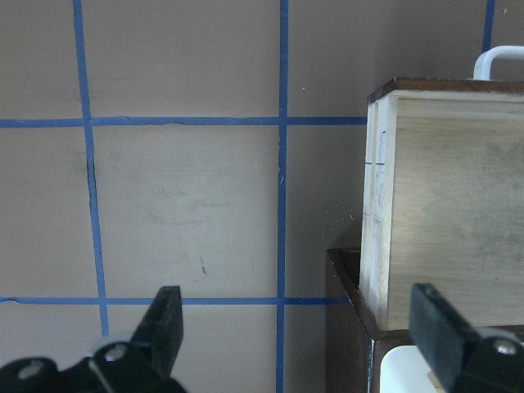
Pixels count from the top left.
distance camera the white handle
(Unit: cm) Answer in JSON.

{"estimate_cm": 31.9}

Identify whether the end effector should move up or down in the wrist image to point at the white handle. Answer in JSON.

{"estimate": "up"}

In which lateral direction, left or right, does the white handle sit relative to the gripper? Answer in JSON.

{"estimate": "right"}

